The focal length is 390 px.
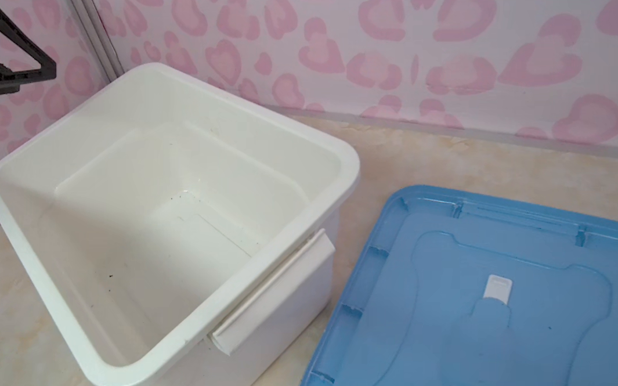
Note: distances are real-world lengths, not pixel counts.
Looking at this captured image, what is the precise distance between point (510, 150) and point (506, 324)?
0.227 m

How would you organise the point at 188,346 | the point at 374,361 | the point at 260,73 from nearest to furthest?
1. the point at 188,346
2. the point at 374,361
3. the point at 260,73

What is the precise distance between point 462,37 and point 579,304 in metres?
0.299

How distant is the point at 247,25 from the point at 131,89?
0.240 meters

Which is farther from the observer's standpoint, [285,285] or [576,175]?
[576,175]

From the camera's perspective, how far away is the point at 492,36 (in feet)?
1.719

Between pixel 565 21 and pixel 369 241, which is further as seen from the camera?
pixel 565 21

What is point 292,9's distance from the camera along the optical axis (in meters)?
0.589

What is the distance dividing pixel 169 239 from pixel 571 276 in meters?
0.422

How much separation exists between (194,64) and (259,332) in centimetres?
55.5

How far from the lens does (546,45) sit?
1.676 ft

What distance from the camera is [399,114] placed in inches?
24.66

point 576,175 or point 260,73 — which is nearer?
point 576,175

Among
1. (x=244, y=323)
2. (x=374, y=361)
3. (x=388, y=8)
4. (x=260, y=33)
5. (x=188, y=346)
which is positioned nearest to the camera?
(x=188, y=346)

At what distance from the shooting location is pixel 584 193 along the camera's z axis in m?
0.485

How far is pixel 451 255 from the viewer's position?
1.438 feet

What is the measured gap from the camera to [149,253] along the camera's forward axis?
0.478 m

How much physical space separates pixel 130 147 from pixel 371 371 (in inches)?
14.43

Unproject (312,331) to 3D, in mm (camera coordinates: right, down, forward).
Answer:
(2, 131, 393)

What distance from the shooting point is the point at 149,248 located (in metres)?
0.484

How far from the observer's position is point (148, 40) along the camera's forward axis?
0.727 m

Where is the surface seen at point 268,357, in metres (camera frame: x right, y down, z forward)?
(-0.038, 0.143, 0.349)

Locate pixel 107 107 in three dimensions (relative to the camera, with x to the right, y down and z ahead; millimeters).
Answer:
(-240, -97, 438)
